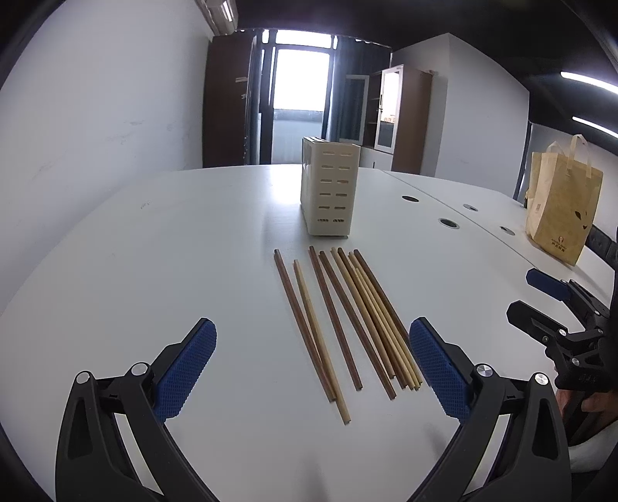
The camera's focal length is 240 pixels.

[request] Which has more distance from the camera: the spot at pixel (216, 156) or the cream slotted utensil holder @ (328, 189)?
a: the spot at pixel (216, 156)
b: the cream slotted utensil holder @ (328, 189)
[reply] a
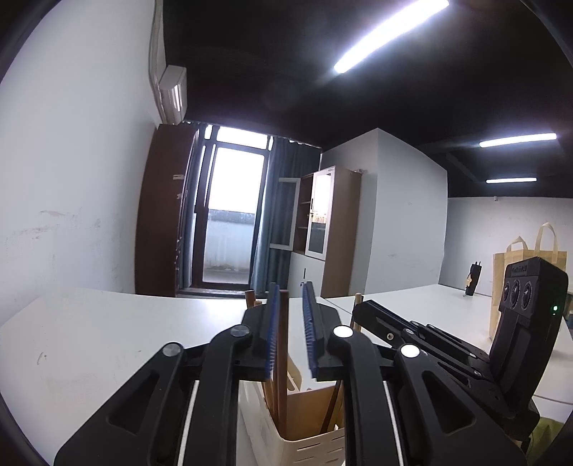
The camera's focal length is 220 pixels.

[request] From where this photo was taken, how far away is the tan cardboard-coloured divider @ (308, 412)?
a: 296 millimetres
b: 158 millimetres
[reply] b
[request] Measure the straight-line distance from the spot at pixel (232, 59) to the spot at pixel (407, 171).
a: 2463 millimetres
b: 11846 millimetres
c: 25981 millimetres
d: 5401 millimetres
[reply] a
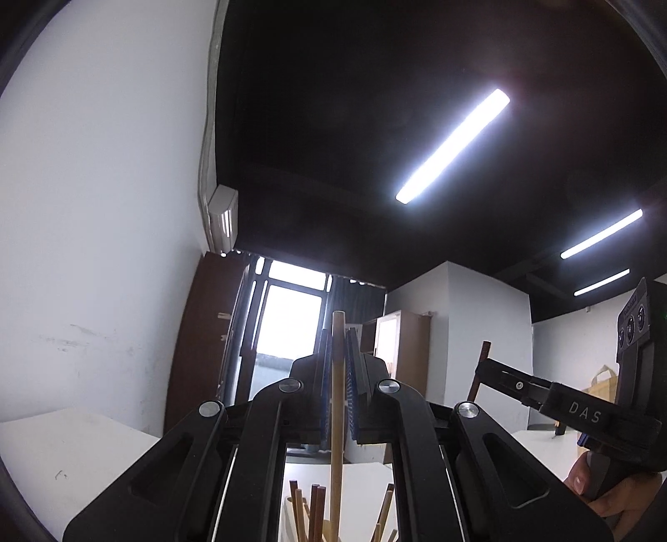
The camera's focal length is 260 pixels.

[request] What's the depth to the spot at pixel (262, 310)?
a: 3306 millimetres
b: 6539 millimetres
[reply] a
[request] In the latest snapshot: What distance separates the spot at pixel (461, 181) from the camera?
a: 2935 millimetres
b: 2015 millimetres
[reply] b
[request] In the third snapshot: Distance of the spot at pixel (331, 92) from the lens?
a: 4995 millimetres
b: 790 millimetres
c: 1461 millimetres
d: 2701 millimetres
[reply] c
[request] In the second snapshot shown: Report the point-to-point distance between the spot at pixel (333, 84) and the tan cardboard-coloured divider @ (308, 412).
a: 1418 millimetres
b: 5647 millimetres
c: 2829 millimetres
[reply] c
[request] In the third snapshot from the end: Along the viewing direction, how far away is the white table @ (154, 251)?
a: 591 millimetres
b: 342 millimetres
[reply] b
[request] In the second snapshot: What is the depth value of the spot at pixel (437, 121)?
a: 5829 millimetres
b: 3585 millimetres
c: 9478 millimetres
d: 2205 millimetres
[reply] d
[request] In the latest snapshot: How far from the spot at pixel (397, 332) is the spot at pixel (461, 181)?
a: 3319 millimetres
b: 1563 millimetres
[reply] b
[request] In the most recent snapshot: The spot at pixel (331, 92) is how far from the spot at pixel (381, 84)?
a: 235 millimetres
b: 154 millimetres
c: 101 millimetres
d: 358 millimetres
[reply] d
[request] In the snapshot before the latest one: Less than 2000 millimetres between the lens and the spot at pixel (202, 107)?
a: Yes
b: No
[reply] b
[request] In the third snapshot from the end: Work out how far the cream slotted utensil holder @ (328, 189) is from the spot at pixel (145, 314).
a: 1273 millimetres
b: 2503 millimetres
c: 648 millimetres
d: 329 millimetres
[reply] d
